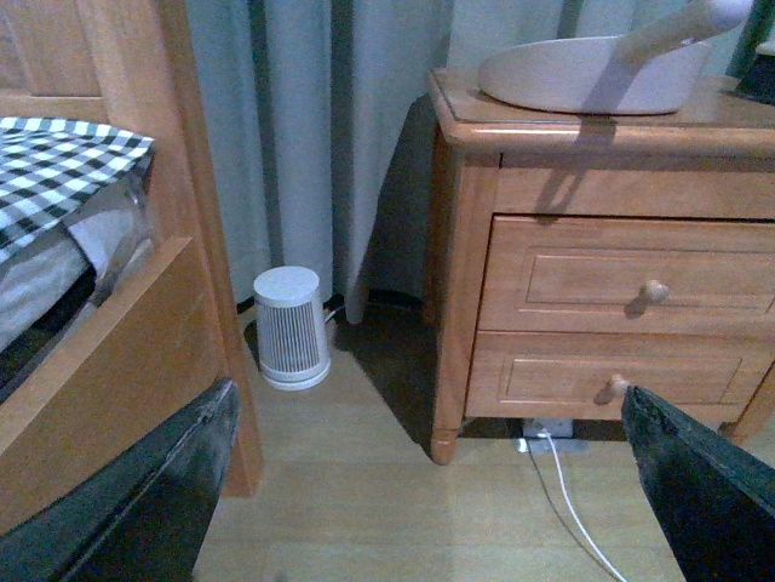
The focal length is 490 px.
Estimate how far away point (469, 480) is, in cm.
70.5
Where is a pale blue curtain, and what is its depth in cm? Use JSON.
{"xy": [315, 133], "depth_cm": 76.3}
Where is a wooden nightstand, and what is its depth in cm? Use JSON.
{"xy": [604, 279], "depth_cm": 51.7}
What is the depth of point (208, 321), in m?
0.498
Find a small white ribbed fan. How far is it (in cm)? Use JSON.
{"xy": [291, 329], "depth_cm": 81.1}
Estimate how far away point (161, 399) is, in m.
0.391
